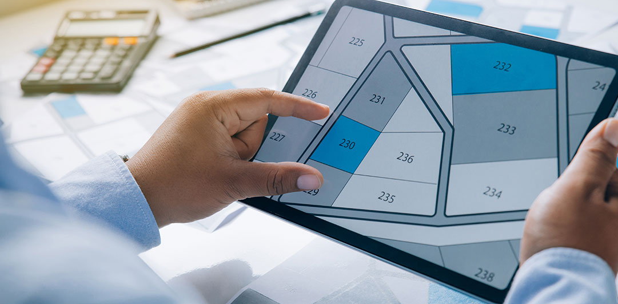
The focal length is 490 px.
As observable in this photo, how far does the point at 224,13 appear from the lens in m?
1.07

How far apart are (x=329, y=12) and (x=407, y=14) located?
10 centimetres

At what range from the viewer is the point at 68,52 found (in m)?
0.93

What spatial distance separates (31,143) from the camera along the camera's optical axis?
2.48 feet

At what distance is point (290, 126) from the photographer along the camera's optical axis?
1.93ft

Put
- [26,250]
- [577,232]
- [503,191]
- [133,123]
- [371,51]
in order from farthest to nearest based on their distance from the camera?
[133,123] > [371,51] > [503,191] > [577,232] > [26,250]

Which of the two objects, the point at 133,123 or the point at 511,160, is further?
the point at 133,123

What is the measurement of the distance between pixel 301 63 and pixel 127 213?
270 millimetres

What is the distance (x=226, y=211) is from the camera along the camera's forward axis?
2.07ft

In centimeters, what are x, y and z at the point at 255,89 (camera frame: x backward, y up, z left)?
(-60, 8, 7)

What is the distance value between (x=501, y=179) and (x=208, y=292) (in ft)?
1.05

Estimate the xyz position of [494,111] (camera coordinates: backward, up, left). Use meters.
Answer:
(-0.49, 0.04, -0.19)

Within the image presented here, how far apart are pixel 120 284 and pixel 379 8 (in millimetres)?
448

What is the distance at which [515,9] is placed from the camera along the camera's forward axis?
941mm

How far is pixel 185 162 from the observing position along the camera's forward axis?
558 millimetres

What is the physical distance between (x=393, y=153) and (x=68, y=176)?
360mm

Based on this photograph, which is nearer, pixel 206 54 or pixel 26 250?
pixel 26 250

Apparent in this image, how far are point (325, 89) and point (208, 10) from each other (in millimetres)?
572

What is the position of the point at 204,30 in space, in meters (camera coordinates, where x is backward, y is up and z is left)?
(-1.02, 0.25, 0.22)

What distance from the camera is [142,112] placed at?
81cm

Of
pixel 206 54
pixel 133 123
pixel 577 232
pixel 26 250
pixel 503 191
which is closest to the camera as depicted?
pixel 26 250

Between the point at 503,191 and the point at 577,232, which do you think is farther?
the point at 503,191

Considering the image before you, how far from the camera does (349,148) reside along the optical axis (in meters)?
0.54
